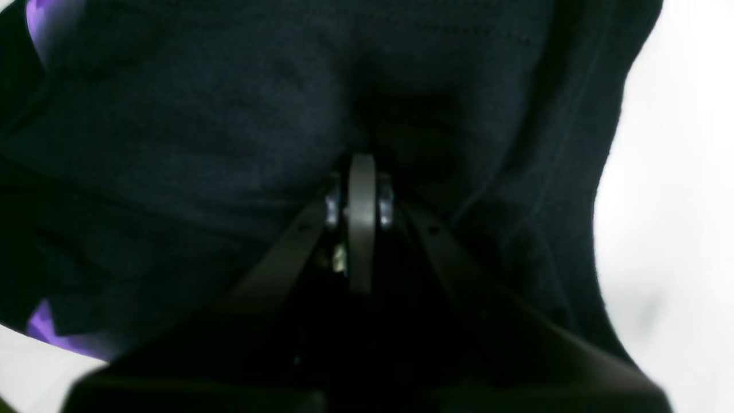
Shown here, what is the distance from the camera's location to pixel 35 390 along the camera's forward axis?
181 mm

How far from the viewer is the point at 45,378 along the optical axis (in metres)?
0.180

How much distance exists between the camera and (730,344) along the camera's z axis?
112mm

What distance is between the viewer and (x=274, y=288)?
0.211 feet

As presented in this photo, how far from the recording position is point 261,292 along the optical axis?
0.207 ft

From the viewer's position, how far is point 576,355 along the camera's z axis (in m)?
0.049

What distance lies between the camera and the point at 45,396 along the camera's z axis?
181 millimetres
